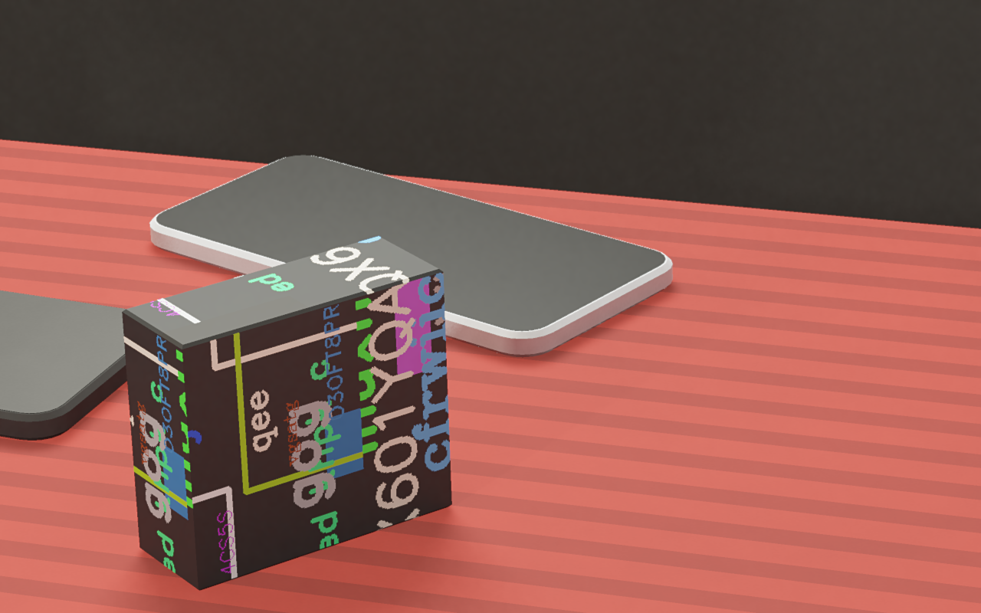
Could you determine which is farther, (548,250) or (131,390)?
(548,250)

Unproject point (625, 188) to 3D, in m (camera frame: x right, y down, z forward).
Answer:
(0.057, -0.050, 1.567)

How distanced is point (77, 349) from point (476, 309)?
11.6cm

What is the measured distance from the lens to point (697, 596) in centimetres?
93.8

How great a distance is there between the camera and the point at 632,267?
3.654 ft

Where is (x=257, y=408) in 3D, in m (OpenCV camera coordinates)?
(-0.059, 0.026, 0.941)

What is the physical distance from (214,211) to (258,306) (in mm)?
226

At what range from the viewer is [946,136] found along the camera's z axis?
4.965 ft

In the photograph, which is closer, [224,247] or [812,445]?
[812,445]

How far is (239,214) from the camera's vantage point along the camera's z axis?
1.162 meters

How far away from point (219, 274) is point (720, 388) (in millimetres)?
174

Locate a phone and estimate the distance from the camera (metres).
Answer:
(476, 244), 1.133 metres

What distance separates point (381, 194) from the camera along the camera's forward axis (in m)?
1.174

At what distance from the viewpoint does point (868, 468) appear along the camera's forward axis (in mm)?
1003

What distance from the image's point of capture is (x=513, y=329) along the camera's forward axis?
1074mm

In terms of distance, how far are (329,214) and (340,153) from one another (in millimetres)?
445

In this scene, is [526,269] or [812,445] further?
[526,269]

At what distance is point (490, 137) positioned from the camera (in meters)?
1.577
